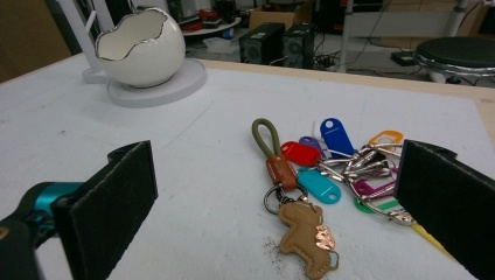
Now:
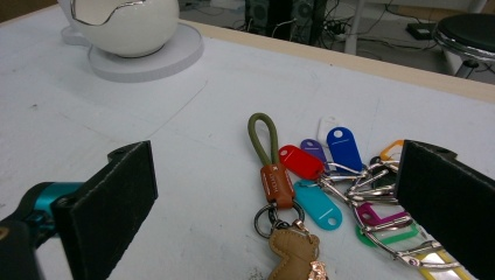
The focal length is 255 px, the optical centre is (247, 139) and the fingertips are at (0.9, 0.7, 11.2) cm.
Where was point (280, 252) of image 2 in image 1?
[289, 220]
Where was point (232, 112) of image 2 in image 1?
[237, 122]
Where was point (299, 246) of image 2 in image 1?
[305, 215]
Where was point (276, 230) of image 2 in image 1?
[283, 205]
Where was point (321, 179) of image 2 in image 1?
[319, 162]
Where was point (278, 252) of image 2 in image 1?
[287, 221]
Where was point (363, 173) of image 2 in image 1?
[355, 156]
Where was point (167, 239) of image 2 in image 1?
[188, 223]
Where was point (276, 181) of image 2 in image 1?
[280, 168]
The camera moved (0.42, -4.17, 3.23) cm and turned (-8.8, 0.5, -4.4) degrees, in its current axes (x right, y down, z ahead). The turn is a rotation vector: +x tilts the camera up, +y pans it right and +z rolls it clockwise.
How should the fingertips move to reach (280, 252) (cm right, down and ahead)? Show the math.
Match in image 1: (289, 220)
Lens distortion: small
Corrected for the turn = (289, 220) rotated by (8.8, -0.5, 4.4) degrees = (281, 181)
Parallax in y = 181 - 252 = -71 px
Pixels from centre = 181 - 139 = 42 px
Depth = (focal length * move down - pixels from centre * move ahead) / parallax = (255 * (-4.17) - 42 * 3.23) / (-71) = (-1063.35 - 135.66) / (-71) = -1199.01 / (-71) = 16.9 cm
Right of the camera = (x - centre x) * depth / focal length = (280 - 247) * 16.9 / 255 = 2.2 cm
Down from the camera = (y - centre y) * depth / focal length = (252 - 139) * 16.9 / 255 = 7.5 cm
From the fingertips = (right, down, depth) - fingertips = (2.2, 7.5, 16.9) - (0.9, 0.7, 11.2) = (1.3, 6.8, 5.7) cm
Would the fingertips close on that exact spot? no
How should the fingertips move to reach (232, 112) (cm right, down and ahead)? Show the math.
Match in image 1: (237, 122)
Lens distortion: small
Corrected for the turn = (237, 122) rotated by (8.8, -0.5, 4.4) degrees = (237, 81)
Parallax in y = 81 - 112 = -31 px
Pixels from centre = 81 - 139 = -58 px
Depth = (focal length * move down - pixels from centre * move ahead) / parallax = (255 * (-4.17) - (-58) * 3.23) / (-31) = (-1063.35 - (-187.34)) / (-31) = -876.01 / (-31) = 28.3 cm
Right of the camera = (x - centre x) * depth / focal length = (232 - 247) * 28.3 / 255 = -1.7 cm
Down from the camera = (y - centre y) * depth / focal length = (112 - 139) * 28.3 / 255 = -3.0 cm
From the fingertips = (right, down, depth) - fingertips = (-1.7, -3.0, 28.3) - (0.9, 0.7, 11.2) = (-2.6, -3.7, 17.1) cm
Would the fingertips close on that exact spot? no
